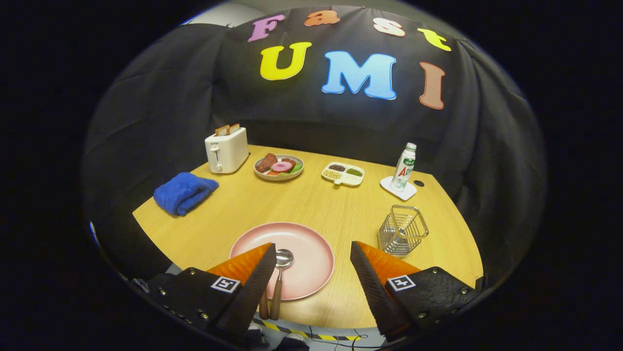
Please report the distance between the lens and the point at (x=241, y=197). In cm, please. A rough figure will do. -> The point at (x=241, y=197) appears at a camera distance of 46cm.
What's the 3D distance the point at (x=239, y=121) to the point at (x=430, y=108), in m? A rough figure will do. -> The distance from the point at (x=239, y=121) to the point at (x=430, y=108) is 1.14m.
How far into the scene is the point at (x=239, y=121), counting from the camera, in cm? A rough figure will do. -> In camera coordinates, the point at (x=239, y=121) has a depth of 90cm.
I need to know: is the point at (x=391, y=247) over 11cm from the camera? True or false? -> true
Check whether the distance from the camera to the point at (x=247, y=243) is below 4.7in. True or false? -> false
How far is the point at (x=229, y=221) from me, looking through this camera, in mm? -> The depth of the point at (x=229, y=221) is 358mm.
